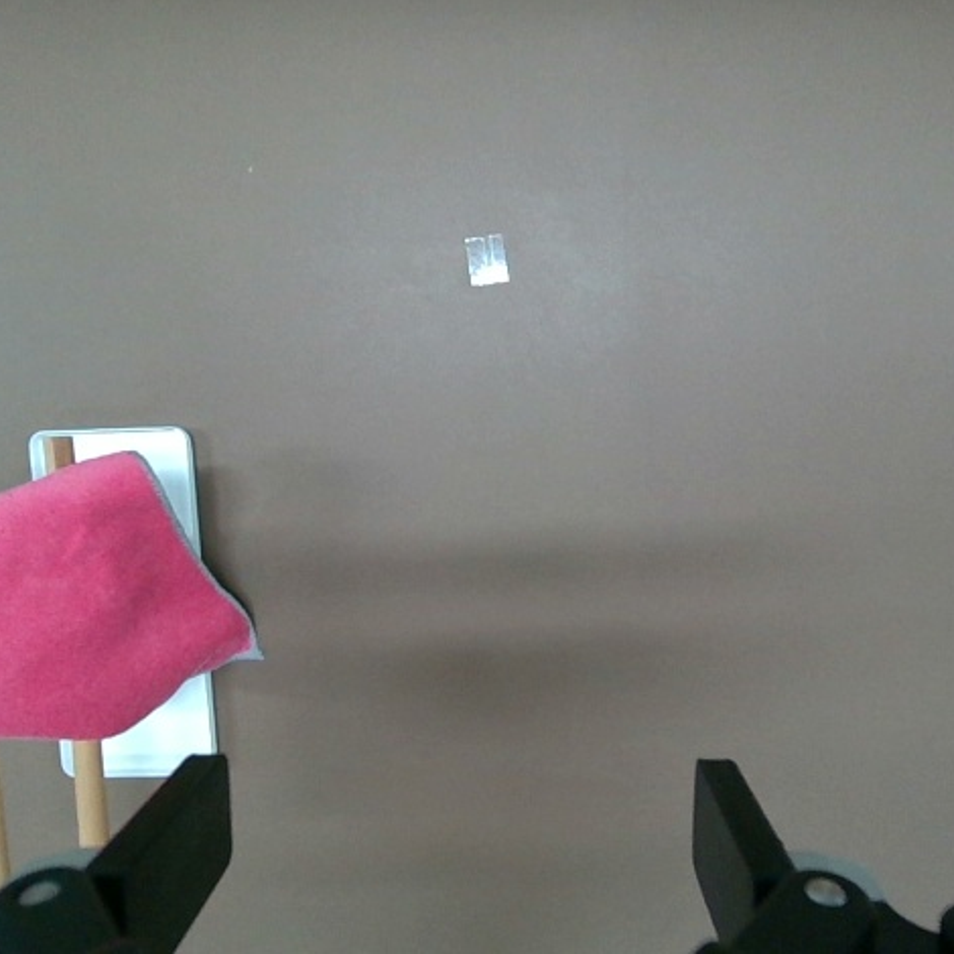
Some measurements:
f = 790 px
- hand lateral shift for the cloth at x=53, y=599: Left by 23.6 cm
- the cloth at x=53, y=599 depth: 41.5 cm
